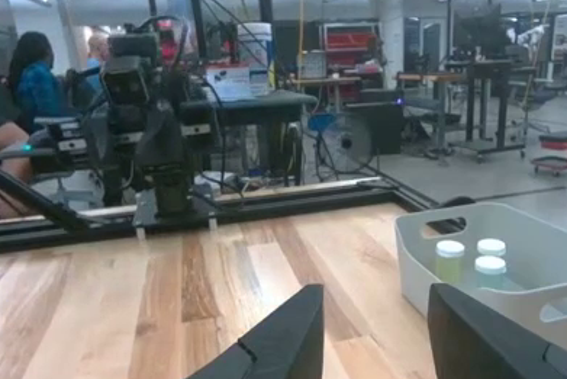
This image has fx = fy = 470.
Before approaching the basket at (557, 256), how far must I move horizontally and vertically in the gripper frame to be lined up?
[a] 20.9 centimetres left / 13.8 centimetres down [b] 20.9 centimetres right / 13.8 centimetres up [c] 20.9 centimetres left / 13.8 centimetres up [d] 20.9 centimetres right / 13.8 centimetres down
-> [d] 20.9 centimetres right / 13.8 centimetres down
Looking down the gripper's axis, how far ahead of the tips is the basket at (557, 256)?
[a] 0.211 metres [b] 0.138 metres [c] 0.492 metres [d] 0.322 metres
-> [d] 0.322 metres
